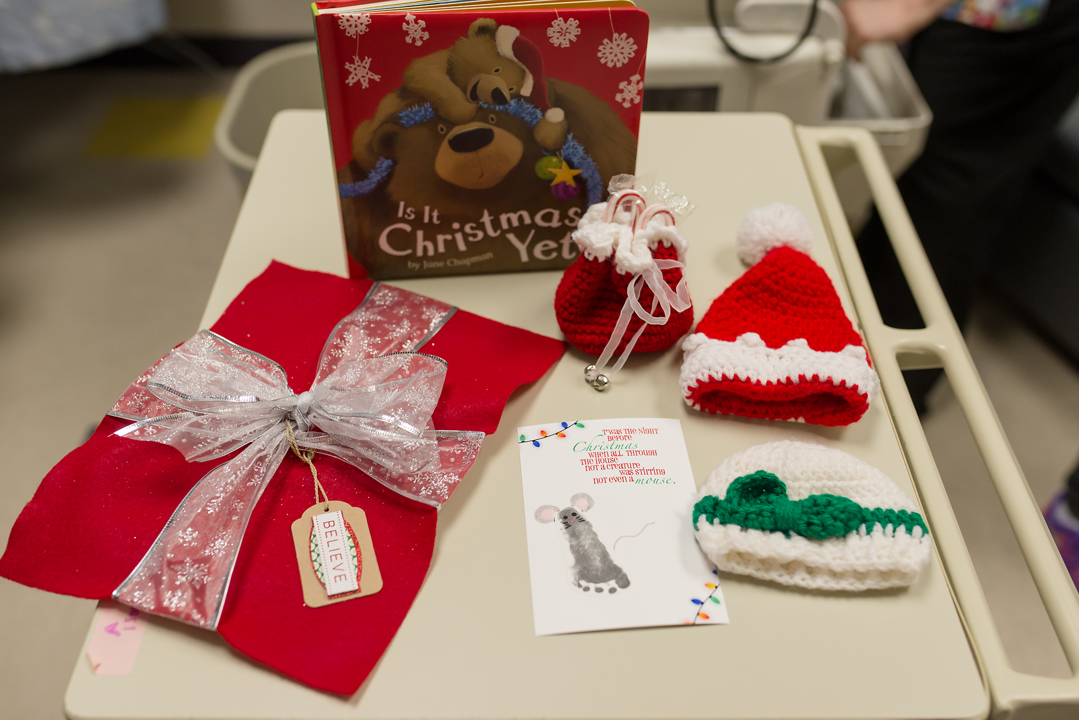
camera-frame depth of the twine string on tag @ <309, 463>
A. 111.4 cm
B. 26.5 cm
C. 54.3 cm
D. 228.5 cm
C.
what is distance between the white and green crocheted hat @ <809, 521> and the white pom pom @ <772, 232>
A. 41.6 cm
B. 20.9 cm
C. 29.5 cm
B.
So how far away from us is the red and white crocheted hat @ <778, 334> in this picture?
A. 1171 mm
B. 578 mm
B.
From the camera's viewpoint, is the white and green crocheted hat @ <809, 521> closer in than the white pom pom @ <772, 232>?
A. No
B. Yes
B.
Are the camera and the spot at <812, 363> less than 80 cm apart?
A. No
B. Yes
B.
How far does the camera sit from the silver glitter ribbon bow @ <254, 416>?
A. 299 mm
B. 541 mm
B.
